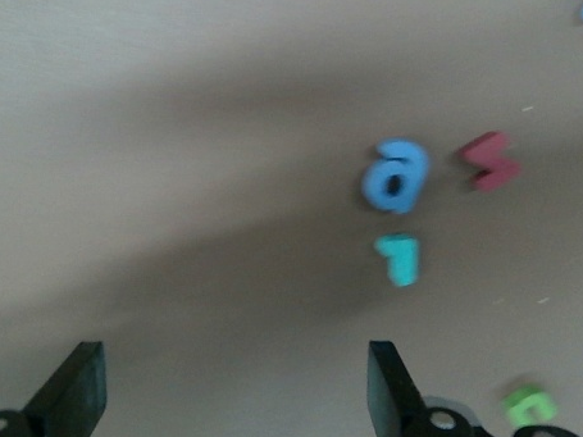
An arm moving in from the image's left side grabs the first object it reaches horizontally. Which is it, the blue rounded letter near [397, 176] or the red letter near [491, 159]?
[A] the blue rounded letter [B] the red letter

A

Which thirds line would the blue rounded letter near [397, 176] have to cross the centre of the frame to reach: right or left?
[A] left [B] right

A

Does moving the red letter near [491, 159] to the image centre require increasing its x-coordinate?
[A] yes [B] no

B

